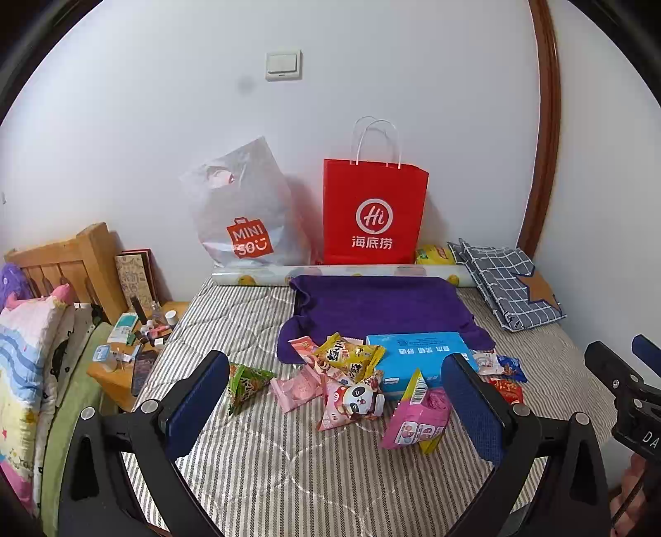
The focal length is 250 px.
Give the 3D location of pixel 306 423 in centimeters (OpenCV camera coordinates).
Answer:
(-3.7, 17.9, 28.5)

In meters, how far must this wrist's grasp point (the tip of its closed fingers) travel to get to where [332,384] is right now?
0.184

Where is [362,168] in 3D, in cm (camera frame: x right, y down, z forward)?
(5.5, -23.8, 49.7)

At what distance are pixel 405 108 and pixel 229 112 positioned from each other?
436 mm

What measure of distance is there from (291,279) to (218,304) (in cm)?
16.7

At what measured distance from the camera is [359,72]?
45.7 centimetres

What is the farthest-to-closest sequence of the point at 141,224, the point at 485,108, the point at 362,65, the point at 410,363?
1. the point at 141,224
2. the point at 485,108
3. the point at 362,65
4. the point at 410,363

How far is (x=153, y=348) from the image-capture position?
1.876ft

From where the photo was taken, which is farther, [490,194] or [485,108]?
[490,194]

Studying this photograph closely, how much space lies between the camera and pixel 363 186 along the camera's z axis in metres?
0.519

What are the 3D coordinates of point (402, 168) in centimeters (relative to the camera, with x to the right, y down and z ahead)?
(14.4, -24.3, 49.8)

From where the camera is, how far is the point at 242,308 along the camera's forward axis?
19.23 inches

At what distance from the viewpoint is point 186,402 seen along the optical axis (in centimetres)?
6.7

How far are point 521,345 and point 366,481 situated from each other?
1.354ft

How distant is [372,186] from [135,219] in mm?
725

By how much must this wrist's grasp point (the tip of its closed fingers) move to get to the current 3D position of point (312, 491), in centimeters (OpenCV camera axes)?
(-2.5, 19.3, 7.7)

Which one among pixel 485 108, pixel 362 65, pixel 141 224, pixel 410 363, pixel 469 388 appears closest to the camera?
pixel 469 388

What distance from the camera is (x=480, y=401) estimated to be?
0.070m

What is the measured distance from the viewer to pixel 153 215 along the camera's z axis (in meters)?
0.612

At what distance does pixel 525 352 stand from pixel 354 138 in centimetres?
61.6

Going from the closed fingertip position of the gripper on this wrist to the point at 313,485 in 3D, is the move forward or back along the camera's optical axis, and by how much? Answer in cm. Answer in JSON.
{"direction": "forward", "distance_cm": 8.3}

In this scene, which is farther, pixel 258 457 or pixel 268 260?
pixel 268 260

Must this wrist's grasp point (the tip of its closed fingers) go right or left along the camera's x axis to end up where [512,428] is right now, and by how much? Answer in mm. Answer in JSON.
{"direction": "right", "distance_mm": 55}

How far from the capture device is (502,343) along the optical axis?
0.419 meters

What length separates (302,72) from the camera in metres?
0.452

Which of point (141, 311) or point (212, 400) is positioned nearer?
point (212, 400)

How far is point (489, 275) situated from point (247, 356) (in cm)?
54.3
